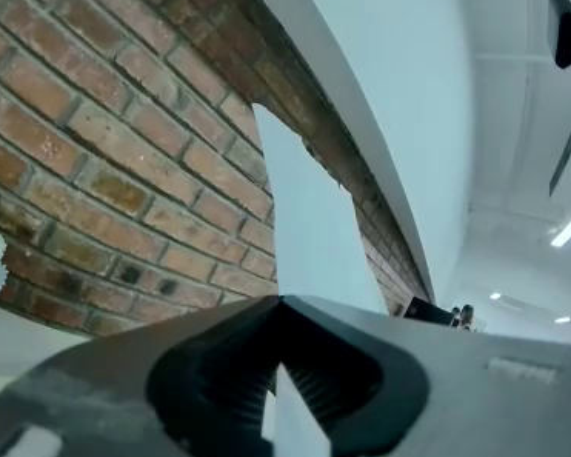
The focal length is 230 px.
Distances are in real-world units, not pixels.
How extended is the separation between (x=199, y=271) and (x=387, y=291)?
1.257 m

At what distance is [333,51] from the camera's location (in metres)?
0.327

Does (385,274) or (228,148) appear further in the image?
(385,274)

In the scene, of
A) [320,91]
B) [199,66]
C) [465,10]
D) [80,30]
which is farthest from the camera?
[465,10]

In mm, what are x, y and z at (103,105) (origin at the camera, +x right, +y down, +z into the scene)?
(-257, -162, 241)

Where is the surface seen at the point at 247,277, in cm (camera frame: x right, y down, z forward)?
(-8.9, 11.7, 54.8)

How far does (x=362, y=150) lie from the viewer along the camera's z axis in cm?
60.3

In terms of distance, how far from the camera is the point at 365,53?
35.3 cm

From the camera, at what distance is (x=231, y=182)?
43.4 centimetres

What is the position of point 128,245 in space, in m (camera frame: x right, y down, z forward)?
(-0.255, 0.037, 0.341)

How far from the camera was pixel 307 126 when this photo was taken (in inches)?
20.20

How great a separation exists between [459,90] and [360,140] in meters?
0.969

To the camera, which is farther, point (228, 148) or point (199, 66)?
point (228, 148)

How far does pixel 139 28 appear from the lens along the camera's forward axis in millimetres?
222

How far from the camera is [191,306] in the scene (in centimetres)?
46.9

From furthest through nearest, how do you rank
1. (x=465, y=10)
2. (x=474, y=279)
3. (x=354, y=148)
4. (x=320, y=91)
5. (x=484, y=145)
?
(x=474, y=279) → (x=484, y=145) → (x=465, y=10) → (x=354, y=148) → (x=320, y=91)

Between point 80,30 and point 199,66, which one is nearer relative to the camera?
point 80,30

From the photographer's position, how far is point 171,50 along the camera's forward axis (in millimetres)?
267

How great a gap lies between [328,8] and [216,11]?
0.194m

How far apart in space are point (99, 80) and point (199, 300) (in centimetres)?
44.0

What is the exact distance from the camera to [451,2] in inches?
25.85

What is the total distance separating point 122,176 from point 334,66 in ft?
1.364

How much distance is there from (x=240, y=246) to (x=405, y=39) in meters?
0.665
